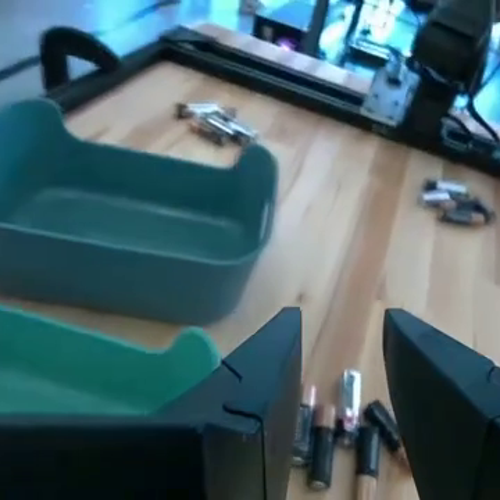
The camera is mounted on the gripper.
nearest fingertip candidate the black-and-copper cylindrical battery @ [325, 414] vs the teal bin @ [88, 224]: the black-and-copper cylindrical battery
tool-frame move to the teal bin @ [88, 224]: 18.5 cm left, 4.5 cm down, 25.0 cm forward
